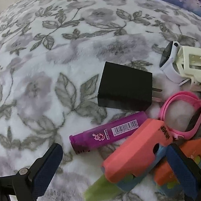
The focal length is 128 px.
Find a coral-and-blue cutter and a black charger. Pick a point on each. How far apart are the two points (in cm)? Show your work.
Coral-and-blue cutter: pixel (135, 157), depth: about 10.0 cm
Black charger: pixel (124, 88), depth: about 11.7 cm
Difference in the image plane: about 5.9 cm
Depth difference = 11.7 - 10.0 = 1.7 cm
Distance = sqrt(difference in the image plane^2 + depth difference^2) = sqrt(5.9^2 + 1.7^2) = 6.1 cm
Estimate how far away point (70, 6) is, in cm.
21.4
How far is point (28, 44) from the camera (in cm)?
17.2
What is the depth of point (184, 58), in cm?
11.8
